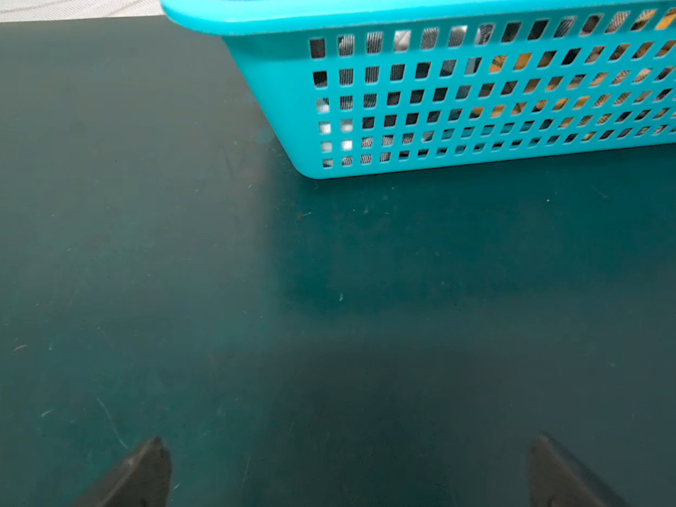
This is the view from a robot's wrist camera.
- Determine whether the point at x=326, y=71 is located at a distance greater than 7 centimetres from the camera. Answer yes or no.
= yes
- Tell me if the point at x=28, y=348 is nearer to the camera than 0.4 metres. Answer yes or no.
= yes
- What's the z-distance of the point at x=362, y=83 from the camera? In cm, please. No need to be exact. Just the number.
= 16
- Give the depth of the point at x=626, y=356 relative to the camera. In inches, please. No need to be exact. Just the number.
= 7
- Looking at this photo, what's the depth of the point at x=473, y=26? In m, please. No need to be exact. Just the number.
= 0.14
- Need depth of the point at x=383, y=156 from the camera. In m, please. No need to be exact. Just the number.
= 0.22
